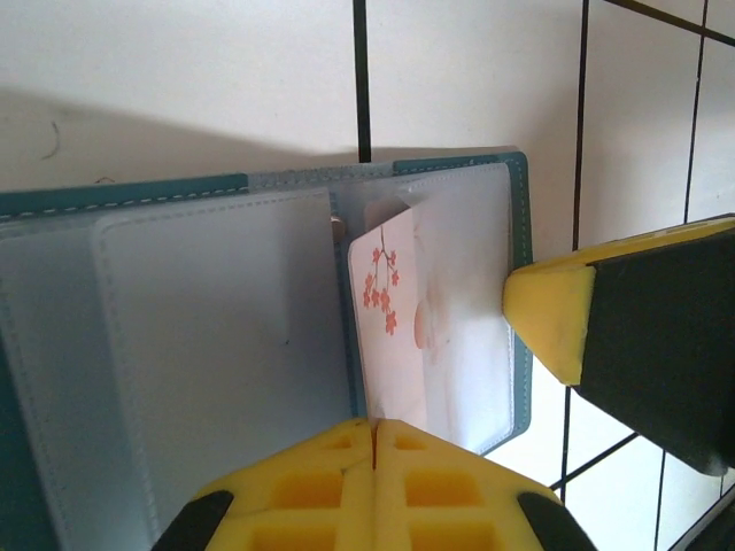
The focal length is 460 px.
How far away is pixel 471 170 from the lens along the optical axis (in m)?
0.14

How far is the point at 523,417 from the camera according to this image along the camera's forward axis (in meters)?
0.17

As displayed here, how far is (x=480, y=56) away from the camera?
0.458ft

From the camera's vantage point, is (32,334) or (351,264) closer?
(32,334)

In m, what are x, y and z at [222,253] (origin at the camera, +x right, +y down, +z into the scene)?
(-0.031, -0.006, 0.100)

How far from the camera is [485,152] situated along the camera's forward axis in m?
0.15

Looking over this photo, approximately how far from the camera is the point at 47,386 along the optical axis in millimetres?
84

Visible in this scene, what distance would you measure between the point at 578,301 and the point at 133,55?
0.12m

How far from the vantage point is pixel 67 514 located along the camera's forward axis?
0.289 ft

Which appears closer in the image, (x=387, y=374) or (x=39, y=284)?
(x=39, y=284)

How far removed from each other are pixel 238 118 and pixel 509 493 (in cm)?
9.0

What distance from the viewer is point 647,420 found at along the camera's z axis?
0.358 ft

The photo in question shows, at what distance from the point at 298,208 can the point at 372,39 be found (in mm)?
50

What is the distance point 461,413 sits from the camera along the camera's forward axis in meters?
0.15

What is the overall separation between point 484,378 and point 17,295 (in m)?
0.13

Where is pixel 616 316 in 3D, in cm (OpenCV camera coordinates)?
(6.1, 0.9, 11.0)

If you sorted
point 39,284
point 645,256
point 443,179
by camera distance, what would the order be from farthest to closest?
point 443,179 → point 645,256 → point 39,284
